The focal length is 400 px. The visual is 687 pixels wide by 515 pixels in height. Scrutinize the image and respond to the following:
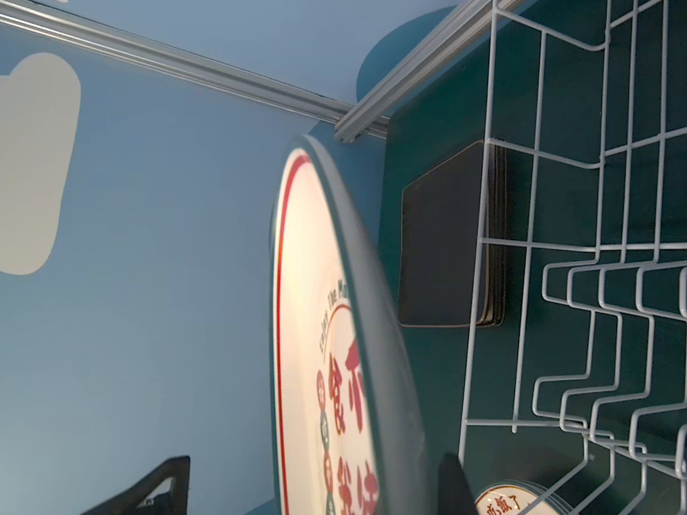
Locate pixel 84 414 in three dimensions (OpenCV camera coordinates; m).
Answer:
(-0.388, 0.226, 0.702)

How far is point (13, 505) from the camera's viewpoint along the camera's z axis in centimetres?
67.4

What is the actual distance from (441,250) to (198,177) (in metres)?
0.477

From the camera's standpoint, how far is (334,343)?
0.164 meters

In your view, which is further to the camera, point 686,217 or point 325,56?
point 325,56

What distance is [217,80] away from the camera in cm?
75.7

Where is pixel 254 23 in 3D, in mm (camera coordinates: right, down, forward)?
(-126, -328, 621)

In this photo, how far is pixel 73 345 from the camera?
0.700m

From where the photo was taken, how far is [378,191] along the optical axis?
2.771ft

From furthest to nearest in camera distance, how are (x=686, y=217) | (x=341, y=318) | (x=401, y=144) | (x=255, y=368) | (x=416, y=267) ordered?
(x=255, y=368)
(x=401, y=144)
(x=416, y=267)
(x=686, y=217)
(x=341, y=318)

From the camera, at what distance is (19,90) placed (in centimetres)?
69.0

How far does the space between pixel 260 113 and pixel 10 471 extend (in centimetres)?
64.3

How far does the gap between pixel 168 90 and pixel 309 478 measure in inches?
28.40

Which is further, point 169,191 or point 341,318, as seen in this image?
point 169,191

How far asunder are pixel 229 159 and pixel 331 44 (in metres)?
0.276

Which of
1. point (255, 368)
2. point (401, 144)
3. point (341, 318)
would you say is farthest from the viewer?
point (255, 368)

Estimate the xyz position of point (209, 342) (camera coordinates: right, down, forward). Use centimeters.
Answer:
(-22.6, 13.9, 75.9)

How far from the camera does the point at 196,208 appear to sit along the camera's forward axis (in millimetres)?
760

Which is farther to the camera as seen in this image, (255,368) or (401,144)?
(255,368)

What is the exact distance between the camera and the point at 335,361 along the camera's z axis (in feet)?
0.534

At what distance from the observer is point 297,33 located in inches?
24.48

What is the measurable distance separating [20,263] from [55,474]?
300mm

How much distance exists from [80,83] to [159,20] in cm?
16.5
